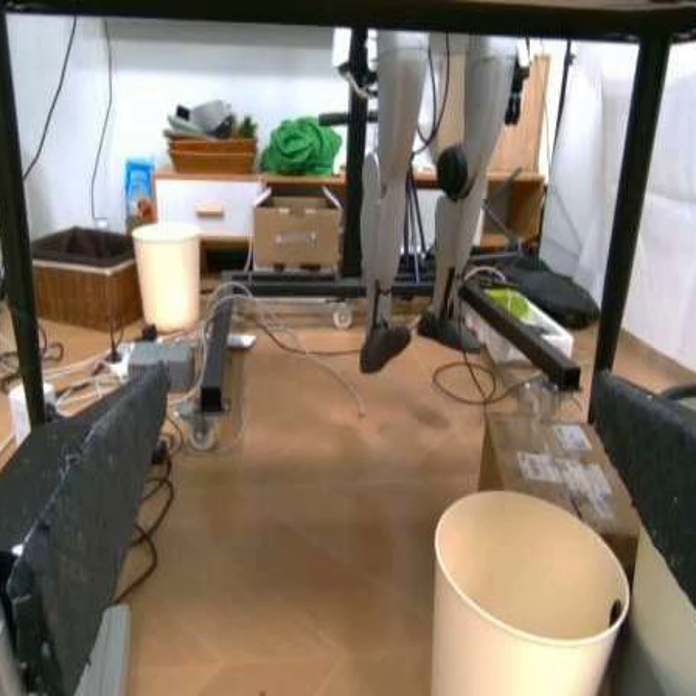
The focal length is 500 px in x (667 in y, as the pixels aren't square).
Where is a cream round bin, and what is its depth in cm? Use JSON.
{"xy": [528, 597], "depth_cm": 71.8}
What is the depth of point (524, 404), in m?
1.459
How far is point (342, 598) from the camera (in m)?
0.909
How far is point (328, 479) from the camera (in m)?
1.194
